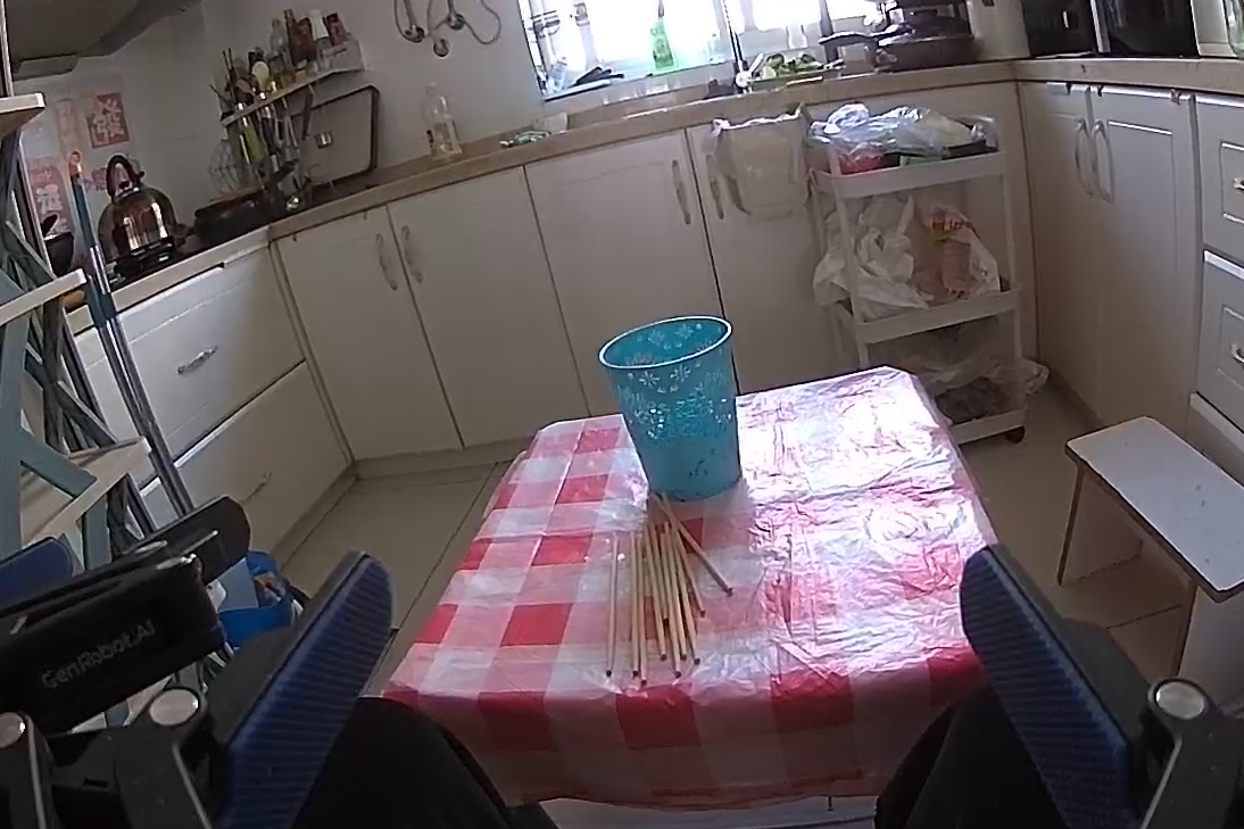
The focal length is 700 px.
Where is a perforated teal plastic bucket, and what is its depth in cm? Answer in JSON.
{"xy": [669, 369], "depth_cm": 64.6}
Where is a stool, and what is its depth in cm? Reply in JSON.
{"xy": [1142, 482], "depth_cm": 76.6}
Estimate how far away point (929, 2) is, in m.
1.482
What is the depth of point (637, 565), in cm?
62.0
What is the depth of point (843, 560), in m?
0.563
